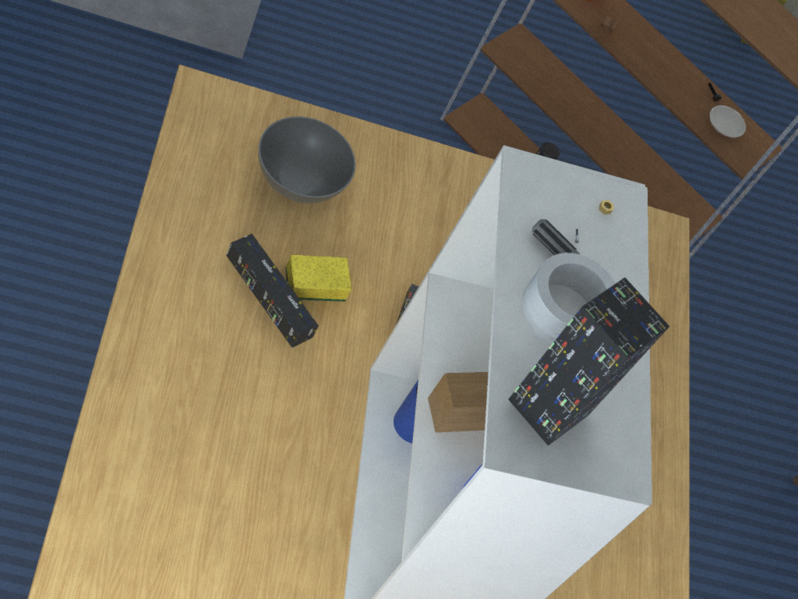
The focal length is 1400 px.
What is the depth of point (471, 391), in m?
1.852
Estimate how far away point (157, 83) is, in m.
3.449
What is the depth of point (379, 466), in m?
2.178
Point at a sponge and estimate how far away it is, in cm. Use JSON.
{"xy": [319, 278], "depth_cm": 228.7}
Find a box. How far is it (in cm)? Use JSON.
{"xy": [587, 360], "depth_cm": 145.5}
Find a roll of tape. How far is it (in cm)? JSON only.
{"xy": [565, 274], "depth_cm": 168.2}
